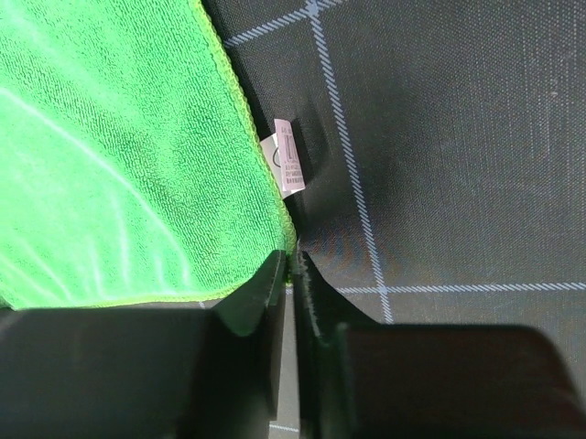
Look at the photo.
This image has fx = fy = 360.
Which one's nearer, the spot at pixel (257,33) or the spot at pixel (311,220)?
The spot at pixel (257,33).
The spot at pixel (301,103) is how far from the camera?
About 12.9cm.
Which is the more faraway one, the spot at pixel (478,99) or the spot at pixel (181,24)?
The spot at pixel (181,24).
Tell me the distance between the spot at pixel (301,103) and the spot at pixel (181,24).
About 5.2cm.
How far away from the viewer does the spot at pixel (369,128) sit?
About 12.4cm.
